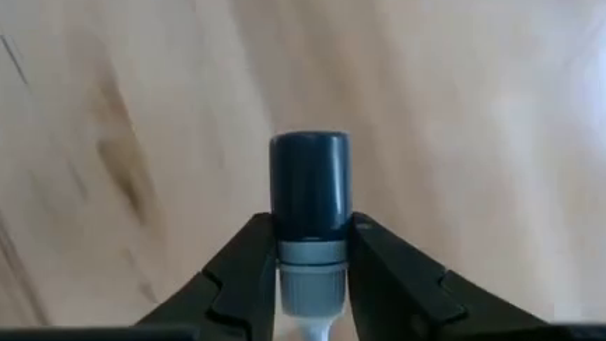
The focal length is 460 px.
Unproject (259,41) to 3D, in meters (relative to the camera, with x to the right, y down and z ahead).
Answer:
(-0.015, -0.043, 0.150)

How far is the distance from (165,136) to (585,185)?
0.169 meters

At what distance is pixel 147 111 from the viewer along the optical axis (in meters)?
0.141

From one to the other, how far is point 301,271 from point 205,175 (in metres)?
0.061

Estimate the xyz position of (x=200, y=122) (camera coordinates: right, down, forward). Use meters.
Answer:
(-0.033, -0.016, 0.146)

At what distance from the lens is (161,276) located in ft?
0.479

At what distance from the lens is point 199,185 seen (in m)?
0.147

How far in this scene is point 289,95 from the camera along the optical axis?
154mm

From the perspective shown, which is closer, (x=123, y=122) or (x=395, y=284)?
(x=395, y=284)

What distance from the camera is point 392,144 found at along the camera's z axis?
0.167 m

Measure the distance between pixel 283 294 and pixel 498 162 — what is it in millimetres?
117

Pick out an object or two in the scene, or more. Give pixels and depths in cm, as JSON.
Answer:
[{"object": "small food coloring bottle", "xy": [311, 236], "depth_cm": 10.0}]

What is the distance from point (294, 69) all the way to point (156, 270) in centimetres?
8.1

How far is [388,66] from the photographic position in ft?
0.539

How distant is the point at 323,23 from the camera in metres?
0.156

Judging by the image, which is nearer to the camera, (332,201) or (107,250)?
(332,201)

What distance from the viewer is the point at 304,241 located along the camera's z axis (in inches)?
3.95

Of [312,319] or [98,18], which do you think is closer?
[312,319]
